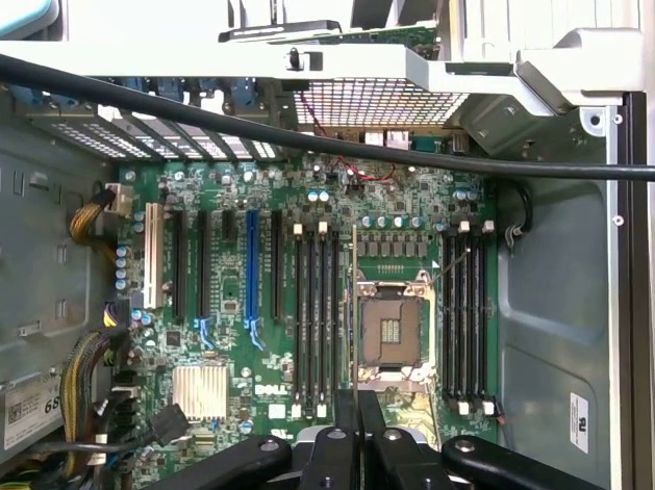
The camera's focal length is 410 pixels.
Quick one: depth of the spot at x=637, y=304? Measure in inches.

8 inches

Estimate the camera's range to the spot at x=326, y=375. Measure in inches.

13 inches

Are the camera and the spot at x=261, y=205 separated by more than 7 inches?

yes

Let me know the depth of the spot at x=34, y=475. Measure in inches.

11 inches

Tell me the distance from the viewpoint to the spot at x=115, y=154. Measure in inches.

13 inches

